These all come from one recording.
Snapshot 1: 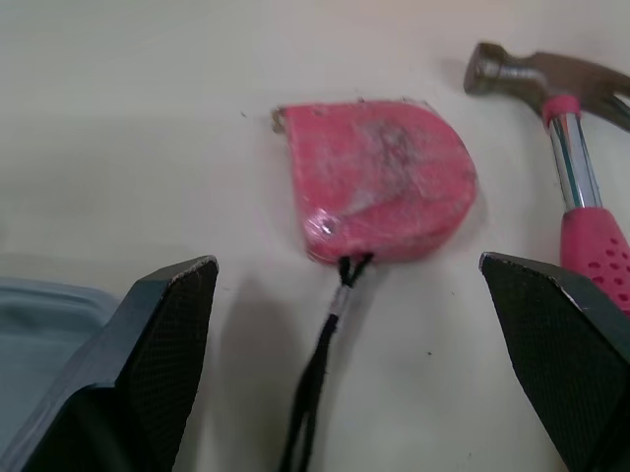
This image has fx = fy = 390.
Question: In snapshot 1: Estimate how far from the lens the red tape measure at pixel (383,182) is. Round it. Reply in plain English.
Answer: Somewhere near 11 centimetres.

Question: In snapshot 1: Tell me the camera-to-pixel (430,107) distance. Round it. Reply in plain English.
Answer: Somewhere near 14 centimetres.

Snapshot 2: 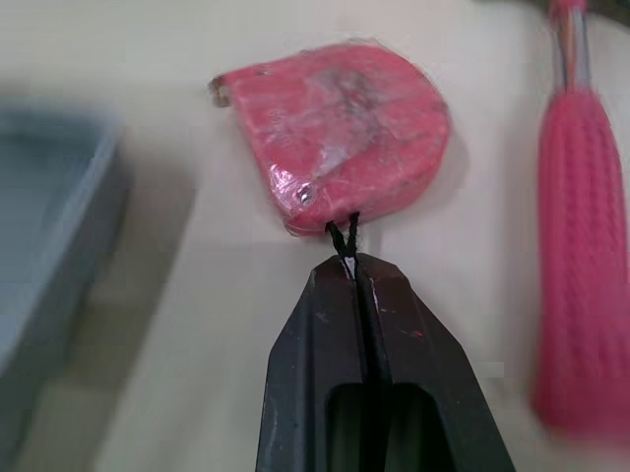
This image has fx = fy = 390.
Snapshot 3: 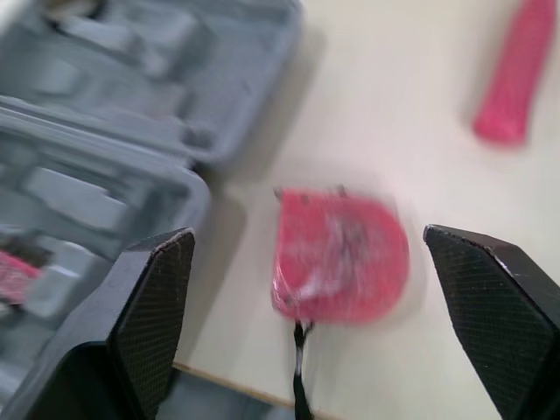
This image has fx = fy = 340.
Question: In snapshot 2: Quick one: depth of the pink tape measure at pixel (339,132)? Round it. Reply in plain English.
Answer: Depth: 10 centimetres.

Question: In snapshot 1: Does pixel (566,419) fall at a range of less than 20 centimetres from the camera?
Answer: Yes

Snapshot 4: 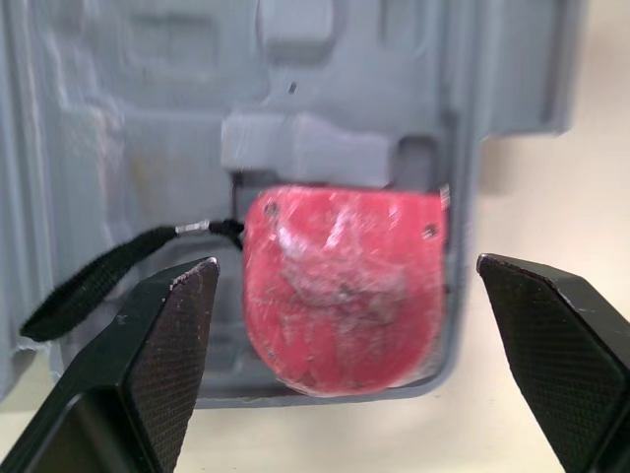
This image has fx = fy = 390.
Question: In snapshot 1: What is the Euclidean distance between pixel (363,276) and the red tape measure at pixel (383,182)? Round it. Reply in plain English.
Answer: About 3 centimetres.

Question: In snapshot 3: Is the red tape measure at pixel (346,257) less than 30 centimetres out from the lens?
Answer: Yes

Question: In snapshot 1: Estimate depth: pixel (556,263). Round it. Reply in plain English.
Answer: About 11 centimetres from the camera.

